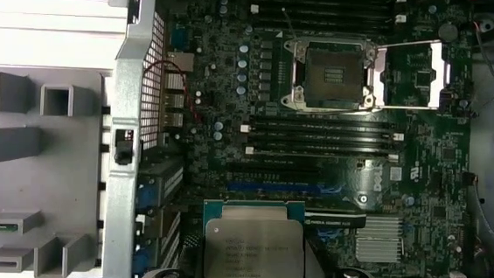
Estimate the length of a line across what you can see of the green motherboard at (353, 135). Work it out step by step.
Physical span ≈ 29.6 cm
Edges: (176, 134), (468, 136)
Span in pixels = √((468 - 176)² + (136 - 134)²) = 292 px
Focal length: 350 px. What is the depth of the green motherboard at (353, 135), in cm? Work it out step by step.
Depth = focal length × physical span / span in pixels = 350 × 29.6 / 292 = 35.5 cm
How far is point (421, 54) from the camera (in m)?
0.351
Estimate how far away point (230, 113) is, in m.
0.344
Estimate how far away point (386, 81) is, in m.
0.349
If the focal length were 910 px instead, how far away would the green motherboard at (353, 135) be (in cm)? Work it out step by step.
Depth = focal length × physical span / span in pixels = 910 × 29.6 / 292 = 92.2 cm
